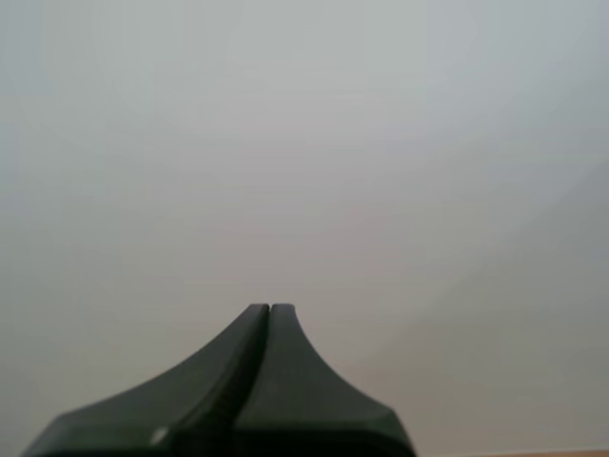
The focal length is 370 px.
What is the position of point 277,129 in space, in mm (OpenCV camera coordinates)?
(-35, -102, 383)

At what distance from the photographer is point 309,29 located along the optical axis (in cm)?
36.2

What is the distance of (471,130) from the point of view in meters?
0.372

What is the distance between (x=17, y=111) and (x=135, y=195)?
0.154m

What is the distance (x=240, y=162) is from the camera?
0.393 metres

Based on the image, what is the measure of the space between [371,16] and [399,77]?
6.3 cm

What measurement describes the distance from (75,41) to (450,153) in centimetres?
40.5

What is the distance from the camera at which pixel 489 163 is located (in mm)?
377

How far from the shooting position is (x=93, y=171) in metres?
0.406

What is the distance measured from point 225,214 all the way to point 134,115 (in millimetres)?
142

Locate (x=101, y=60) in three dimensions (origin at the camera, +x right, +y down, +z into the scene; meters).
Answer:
(-0.219, -0.175, 0.382)

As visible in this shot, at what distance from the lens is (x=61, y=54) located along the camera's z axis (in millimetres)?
384

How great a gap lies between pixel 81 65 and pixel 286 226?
27.4cm

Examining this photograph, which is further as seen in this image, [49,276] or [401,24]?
[49,276]

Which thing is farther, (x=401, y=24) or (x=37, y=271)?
(x=37, y=271)

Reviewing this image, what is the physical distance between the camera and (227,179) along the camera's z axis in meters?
0.398

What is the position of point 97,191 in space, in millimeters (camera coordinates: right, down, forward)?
(-239, -40, 411)

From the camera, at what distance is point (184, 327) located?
0.437 metres

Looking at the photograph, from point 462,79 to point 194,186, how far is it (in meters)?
0.297

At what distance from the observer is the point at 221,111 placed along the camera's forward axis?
384 mm
